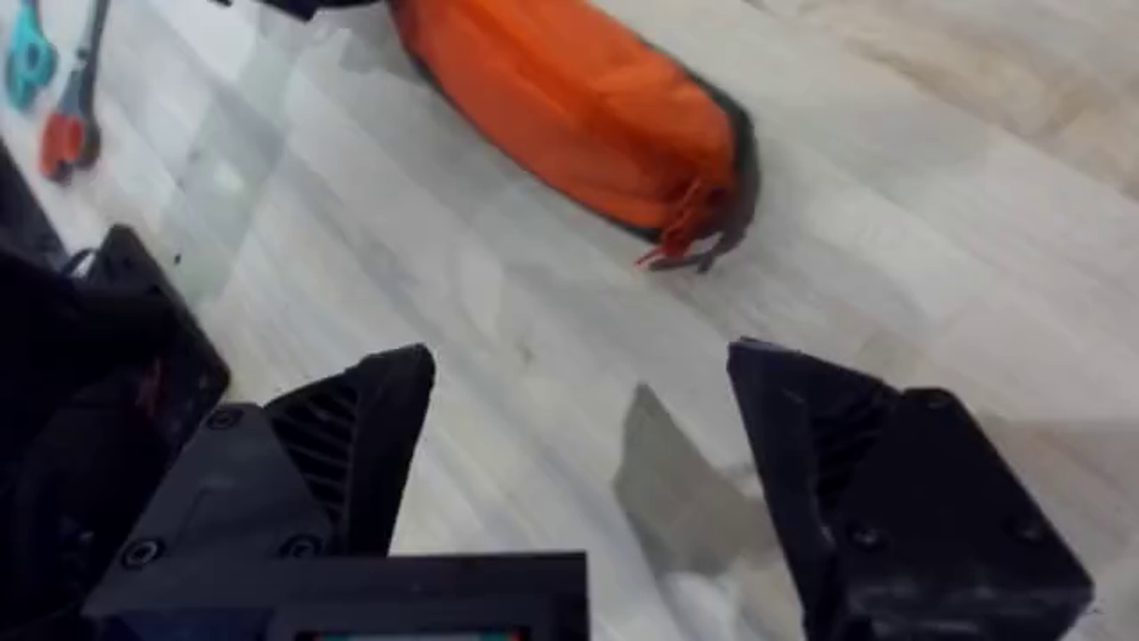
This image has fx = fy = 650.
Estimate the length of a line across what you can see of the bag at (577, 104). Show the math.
Real size ≈ 7.7 cm
Opposite edges: (529, 168), (632, 34)
Size in pixels = √((632 − 529)² + (168 − 34)²) = 169 px
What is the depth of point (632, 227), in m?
0.335
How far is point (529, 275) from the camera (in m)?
0.360
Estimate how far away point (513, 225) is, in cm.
36.9
